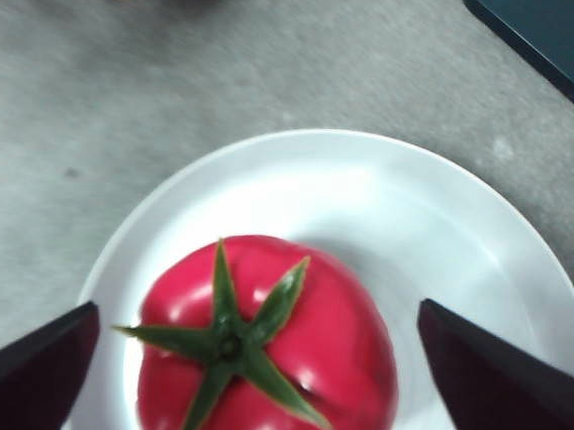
Operator question: how far should I jog the arm left/right and up/down to center on the tomato at (x=332, y=348) in cm?
1.8cm right, then 0.5cm down
For alignment with the plate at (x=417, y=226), what lateral step should the arm take in cm?
6.1cm right
Give the along-axis distance from the fingertip plane to the plate. (Unit: cm)
5.9cm
